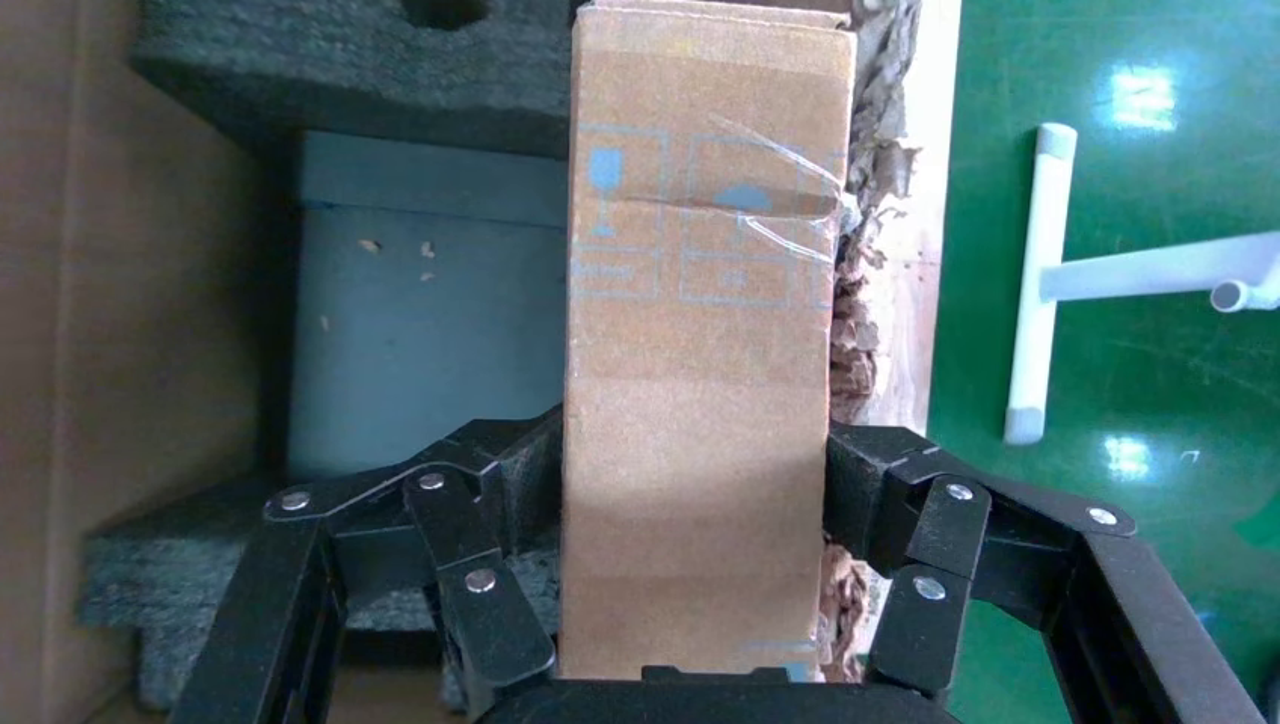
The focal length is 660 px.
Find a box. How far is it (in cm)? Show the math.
Pixel: (696, 377)
Edges: (566, 337), (827, 344)
Apparent size = √((827 − 566)² + (344 − 337)²) = 261 px
Actual size ≈ 5.0 cm
Depth = focal length × actual size / apparent size = 660 × 5.0 / 261 = 12.6 cm
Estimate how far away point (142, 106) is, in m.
0.310
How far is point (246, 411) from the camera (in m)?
0.391
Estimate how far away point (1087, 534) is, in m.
0.097
